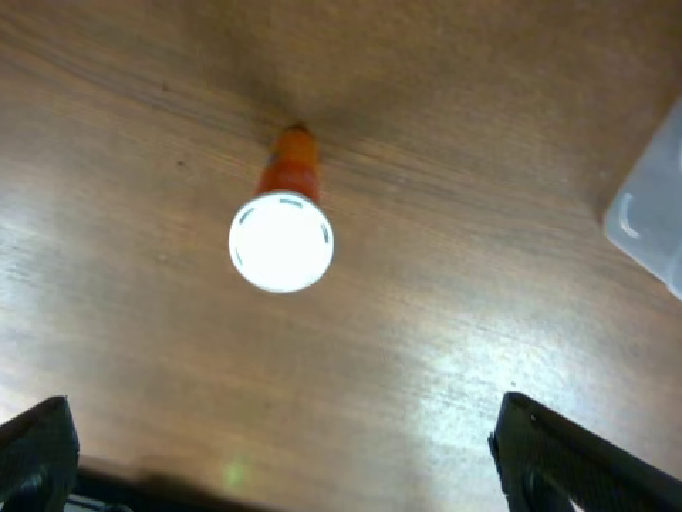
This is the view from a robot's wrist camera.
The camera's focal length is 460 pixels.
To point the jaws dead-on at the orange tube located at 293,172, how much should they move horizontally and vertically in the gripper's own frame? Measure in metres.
right 0.002 m; up 0.021 m
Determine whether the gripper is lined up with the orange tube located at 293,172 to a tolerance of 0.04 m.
yes
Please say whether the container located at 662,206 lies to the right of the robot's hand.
yes
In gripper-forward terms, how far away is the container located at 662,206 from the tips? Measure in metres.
0.178 m
